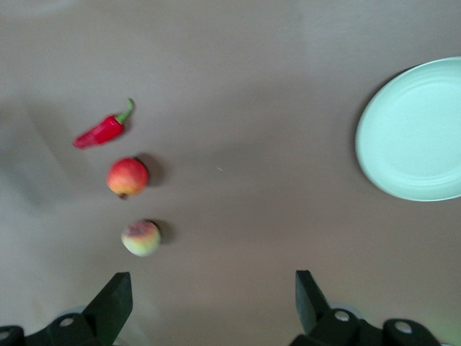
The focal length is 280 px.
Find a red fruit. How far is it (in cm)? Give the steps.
Location: (128, 176)
Opposite edges: (113, 191), (141, 163)
Span in the image = sqrt((141 - 113)^2 + (191 - 163)^2) = 40 px
True span: about 7.8 cm
Depth = focal length * true span / span in the image = 280 * 7.8 / 40 = 54.6 cm
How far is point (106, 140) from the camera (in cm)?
56.9
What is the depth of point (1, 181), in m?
0.726
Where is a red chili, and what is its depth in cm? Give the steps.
Location: (101, 132)
Opposite edges: (102, 121), (114, 137)
Span in the image = sqrt((114 - 102)^2 + (137 - 121)^2) = 20 px
True span: about 3.9 cm
Depth = focal length * true span / span in the image = 280 * 3.9 / 20 = 54.6 cm
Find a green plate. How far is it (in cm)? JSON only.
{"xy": [418, 133], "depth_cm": 44.5}
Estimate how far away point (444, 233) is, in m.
0.503
